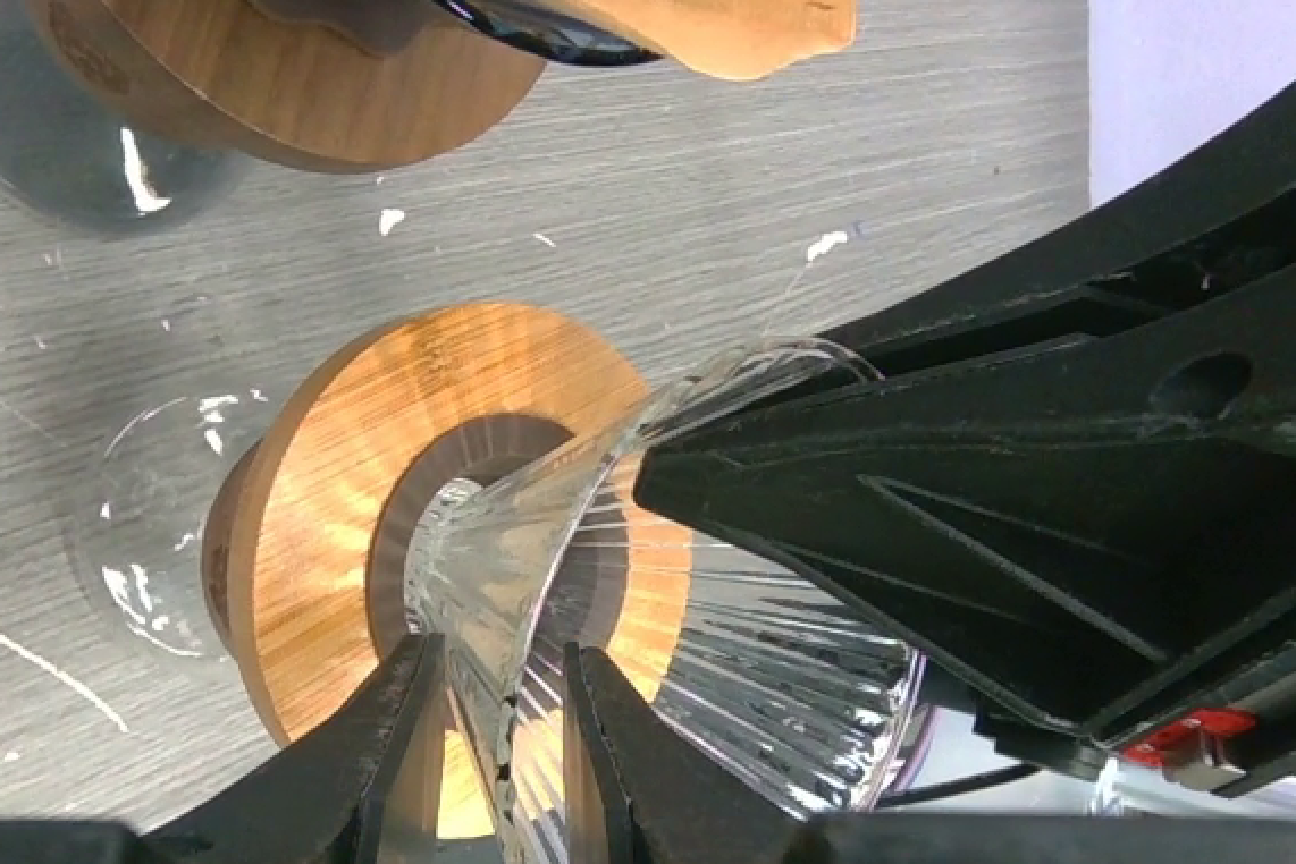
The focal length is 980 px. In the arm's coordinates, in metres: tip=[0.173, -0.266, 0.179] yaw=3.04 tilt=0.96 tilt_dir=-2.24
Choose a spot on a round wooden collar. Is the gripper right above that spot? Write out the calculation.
Round wooden collar: pixel (323, 511)
Spot straight below the gripper: (494, 667)
Error right in the picture ≈ -0.012 m
Error up in the picture ≈ 0.022 m
Picture right, in the arm's axes = (cos(yaw), sin(yaw)) = (cos(3.04), sin(3.04)) = (-0.995, 0.101)
Picture up, in the arm's axes = (-sin(yaw), cos(yaw)) = (-0.101, -0.995)
Move = error right × picture right + error up × picture up = -0.012 × (-0.995, 0.101) + 0.022 × (-0.101, -0.995) = (0.010, -0.023) m
Target = tip + move = (0.173, -0.266) + (0.010, -0.023) = (0.183, -0.289) m
Length of the move = √(0.010² + (-0.023)²) = 0.025 m
Lined up (within 0.02 m)? 0.025 ≥ 0.02, so no
